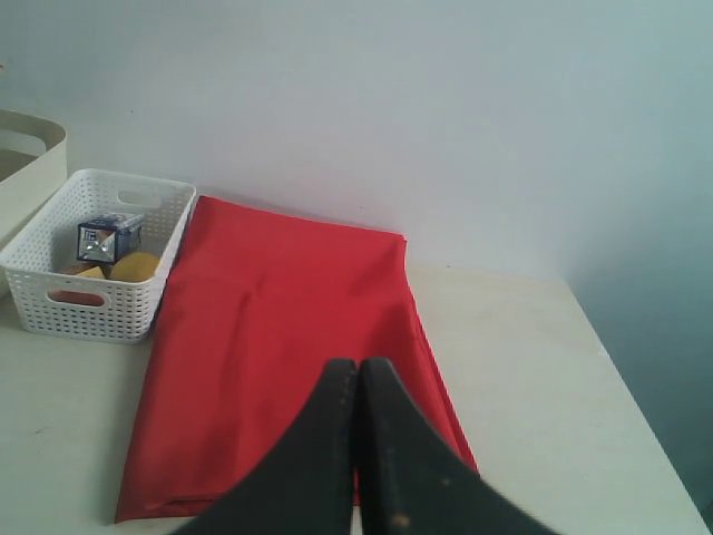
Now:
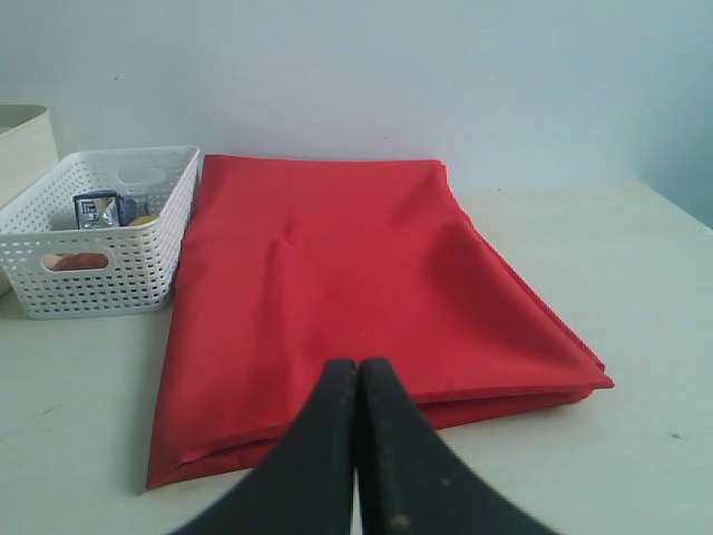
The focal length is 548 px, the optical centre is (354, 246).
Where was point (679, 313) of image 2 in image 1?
[553, 431]
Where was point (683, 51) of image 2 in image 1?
[623, 195]
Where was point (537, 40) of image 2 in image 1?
[505, 162]
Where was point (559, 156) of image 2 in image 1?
[504, 252]
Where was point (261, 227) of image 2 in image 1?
[237, 276]
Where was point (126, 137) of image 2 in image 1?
[131, 161]
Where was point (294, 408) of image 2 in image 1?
[238, 473]
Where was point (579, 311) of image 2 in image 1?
[479, 414]
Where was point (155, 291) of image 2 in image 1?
[138, 329]
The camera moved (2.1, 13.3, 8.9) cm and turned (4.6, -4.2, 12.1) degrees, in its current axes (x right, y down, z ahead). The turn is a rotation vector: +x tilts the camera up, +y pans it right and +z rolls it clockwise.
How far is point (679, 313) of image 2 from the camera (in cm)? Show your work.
Same point in image 1: (553, 431)
Lens distortion: small
Without the rotation = (553, 431) rotated by (-4.6, 4.2, -12.1) degrees = (648, 435)
Shift in y = 435 - 313 = 122 px
Pixels from centre = 435 - 246 = 189 px
Depth = (focal length * move down - pixels from centre * move ahead) / shift = (548 * 13.3 - 189 * 8.9) / 122 = (7288.4 - 1682.1) / 122 = 5606.3 / 122 = 46.0 cm
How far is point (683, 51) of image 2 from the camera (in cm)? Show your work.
Same point in image 1: (623, 195)
Lens distortion: small
Without the rotation = (623, 195) rotated by (-4.6, 4.2, -12.1) degrees = (659, 177)
Shift in y = 177 - 51 = 126 px
Pixels from centre = 177 - 246 = -69 px
Depth = (focal length * move down - pixels from centre * move ahead) / shift = (548 * 13.3 - (-69) * 8.9) / 126 = (7288.4 - (-614.1)) / 126 = 7902.5 / 126 = 62.7 cm
